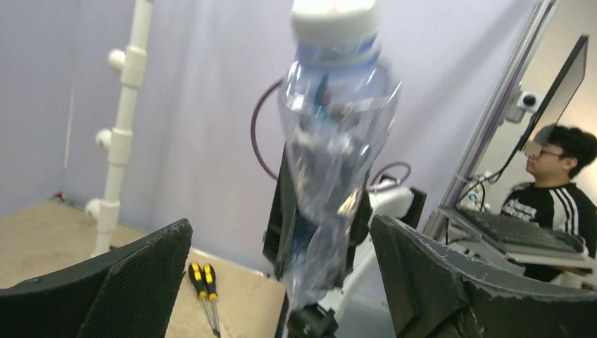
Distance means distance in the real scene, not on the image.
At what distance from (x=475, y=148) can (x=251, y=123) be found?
547 millimetres

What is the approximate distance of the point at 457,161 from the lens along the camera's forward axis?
742 mm

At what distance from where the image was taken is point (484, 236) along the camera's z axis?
0.58 m

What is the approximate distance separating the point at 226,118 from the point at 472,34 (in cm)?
61.0

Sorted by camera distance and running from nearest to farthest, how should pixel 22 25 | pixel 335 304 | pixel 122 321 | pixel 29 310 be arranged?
pixel 29 310
pixel 122 321
pixel 335 304
pixel 22 25

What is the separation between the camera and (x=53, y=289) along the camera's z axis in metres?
0.07

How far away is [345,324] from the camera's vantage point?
2.474 ft

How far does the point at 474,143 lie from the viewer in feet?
2.32

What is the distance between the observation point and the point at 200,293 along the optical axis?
676 millimetres

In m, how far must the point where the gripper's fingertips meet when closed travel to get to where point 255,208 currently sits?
0.71

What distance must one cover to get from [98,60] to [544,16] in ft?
3.44

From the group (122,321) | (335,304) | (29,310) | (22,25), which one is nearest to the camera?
(29,310)

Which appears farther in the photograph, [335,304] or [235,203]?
[235,203]

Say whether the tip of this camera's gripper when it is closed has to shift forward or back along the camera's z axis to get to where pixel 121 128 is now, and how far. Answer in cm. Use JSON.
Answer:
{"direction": "forward", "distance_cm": 40.8}

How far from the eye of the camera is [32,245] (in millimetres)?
665

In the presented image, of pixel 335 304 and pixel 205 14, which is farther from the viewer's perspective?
pixel 205 14

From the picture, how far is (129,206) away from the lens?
88.9 centimetres

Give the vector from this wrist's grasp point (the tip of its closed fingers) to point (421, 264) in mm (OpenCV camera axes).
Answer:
(45, 5, -55)

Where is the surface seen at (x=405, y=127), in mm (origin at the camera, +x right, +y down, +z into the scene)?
(250, -107, 735)

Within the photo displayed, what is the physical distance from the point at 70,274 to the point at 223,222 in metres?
0.81

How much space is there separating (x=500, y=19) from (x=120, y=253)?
822 millimetres

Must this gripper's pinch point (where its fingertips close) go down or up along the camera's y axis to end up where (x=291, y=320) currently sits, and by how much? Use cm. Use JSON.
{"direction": "down", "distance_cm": 24.3}

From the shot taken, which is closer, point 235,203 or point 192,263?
point 192,263

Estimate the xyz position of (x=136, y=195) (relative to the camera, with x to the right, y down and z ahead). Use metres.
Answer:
(-0.487, 0.069, 0.877)

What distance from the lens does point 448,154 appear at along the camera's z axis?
74.1 centimetres

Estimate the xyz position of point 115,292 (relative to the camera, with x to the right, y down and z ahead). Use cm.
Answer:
(-5.2, 3.3, 8.2)

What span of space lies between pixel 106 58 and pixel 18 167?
345 millimetres
